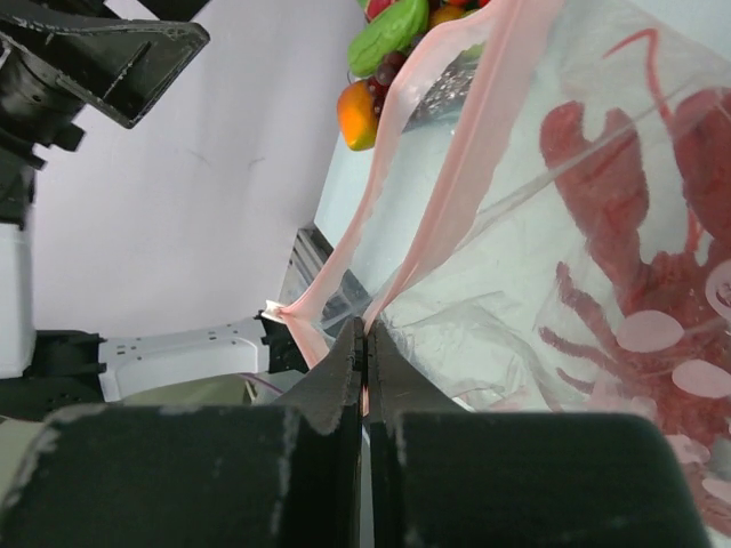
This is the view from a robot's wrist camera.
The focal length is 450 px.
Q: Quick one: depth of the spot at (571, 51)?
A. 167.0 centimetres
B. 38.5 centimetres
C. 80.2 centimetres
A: B
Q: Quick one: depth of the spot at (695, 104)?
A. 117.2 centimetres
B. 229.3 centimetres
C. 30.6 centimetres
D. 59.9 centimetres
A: C
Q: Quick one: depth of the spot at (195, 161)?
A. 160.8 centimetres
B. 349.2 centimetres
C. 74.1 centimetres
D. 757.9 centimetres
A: C
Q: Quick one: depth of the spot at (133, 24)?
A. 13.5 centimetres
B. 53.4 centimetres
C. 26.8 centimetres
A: C
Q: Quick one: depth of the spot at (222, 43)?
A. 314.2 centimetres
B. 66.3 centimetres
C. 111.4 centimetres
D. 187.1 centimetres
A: B
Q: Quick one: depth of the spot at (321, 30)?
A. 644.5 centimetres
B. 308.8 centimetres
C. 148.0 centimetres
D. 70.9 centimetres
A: D
